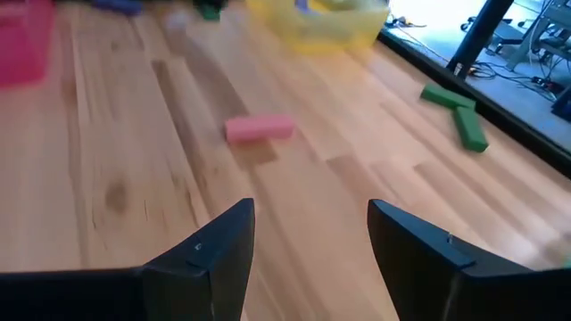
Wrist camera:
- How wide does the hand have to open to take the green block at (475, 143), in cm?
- about 2.9 cm
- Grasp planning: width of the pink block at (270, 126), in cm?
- about 2.5 cm
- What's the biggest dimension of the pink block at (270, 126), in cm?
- about 7.5 cm
